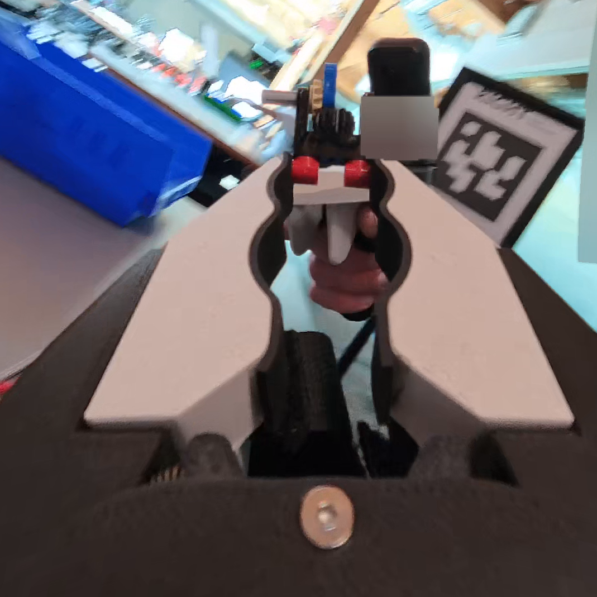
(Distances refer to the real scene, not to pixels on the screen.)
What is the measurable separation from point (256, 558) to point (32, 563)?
23 mm

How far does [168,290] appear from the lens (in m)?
0.087

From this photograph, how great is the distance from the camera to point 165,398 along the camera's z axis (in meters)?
0.071

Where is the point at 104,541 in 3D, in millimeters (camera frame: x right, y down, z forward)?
(-20, 24, 55)

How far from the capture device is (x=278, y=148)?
269.2 cm

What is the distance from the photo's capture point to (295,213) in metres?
0.261

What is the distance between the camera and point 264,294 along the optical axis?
3.34 inches

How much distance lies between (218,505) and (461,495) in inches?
1.07

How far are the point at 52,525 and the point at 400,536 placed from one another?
0.130 feet

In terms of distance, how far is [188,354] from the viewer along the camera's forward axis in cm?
7.6

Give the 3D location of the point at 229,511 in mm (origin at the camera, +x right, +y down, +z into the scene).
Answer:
(-7, 22, 56)

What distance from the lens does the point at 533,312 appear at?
78 mm

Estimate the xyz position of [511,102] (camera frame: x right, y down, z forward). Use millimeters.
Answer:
(363, -334, 682)

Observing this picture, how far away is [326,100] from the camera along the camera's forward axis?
0.420 feet

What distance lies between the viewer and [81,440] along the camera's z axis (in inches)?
2.68
